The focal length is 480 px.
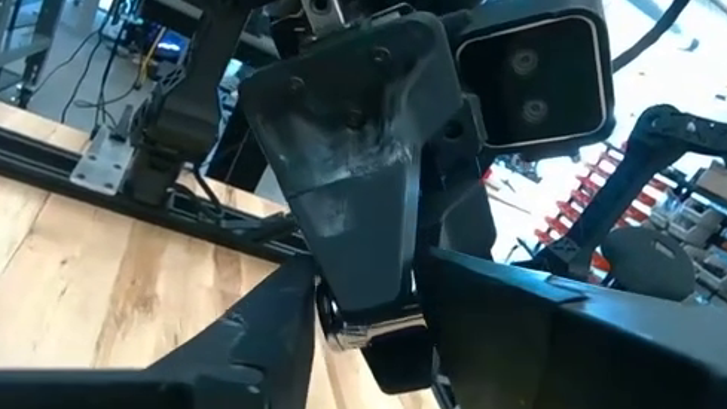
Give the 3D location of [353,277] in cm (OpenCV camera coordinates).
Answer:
(-0.2, 1.5, 10.1)

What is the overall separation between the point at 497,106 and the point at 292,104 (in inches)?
3.28

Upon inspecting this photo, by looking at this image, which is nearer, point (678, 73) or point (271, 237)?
point (271, 237)

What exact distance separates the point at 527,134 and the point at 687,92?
201.70 inches

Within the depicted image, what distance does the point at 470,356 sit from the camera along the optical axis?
0.085 meters

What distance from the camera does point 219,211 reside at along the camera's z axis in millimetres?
615

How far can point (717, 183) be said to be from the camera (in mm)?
3200

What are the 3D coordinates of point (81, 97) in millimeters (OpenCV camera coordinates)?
(-1470, -556, 2374)

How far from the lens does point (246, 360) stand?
60 millimetres

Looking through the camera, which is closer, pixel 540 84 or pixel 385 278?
pixel 385 278

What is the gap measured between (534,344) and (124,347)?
40.3 centimetres

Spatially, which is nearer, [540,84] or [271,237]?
[540,84]

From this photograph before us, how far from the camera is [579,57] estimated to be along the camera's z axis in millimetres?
160

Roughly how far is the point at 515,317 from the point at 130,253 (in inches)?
19.58

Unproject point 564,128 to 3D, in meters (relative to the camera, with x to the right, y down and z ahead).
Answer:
(0.070, -0.027, 0.173)

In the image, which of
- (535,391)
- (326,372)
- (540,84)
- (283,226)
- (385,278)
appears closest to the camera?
(535,391)

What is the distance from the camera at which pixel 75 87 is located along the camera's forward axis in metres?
2.442

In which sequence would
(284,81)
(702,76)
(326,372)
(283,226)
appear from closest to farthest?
(284,81) → (326,372) → (283,226) → (702,76)

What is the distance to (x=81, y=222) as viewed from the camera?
1.607ft

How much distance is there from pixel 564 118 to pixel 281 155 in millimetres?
104

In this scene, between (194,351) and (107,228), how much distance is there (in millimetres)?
515

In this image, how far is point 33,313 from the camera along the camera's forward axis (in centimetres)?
36.7

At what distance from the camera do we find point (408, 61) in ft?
0.401
